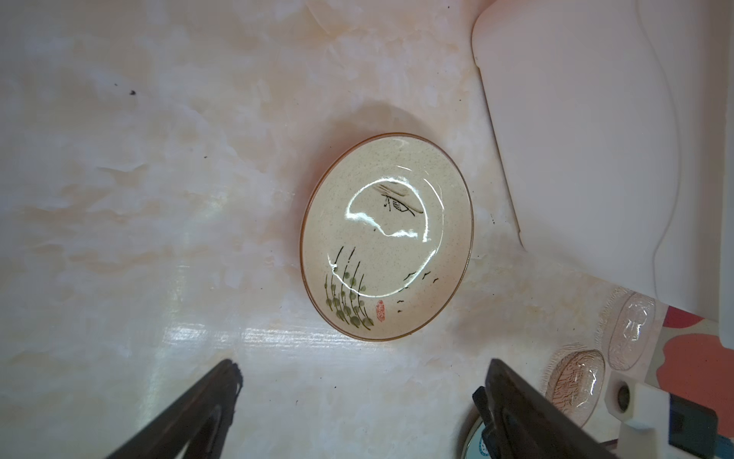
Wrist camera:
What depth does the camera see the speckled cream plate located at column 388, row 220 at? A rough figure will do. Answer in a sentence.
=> The speckled cream plate located at column 388, row 220 sits 10 inches from the camera.
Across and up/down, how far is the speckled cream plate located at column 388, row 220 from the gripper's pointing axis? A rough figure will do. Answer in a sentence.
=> In the tool frame, pointing the fingers straight at the speckled cream plate located at column 388, row 220 calls for a shift of 1 inch to the right and 1 inch down.
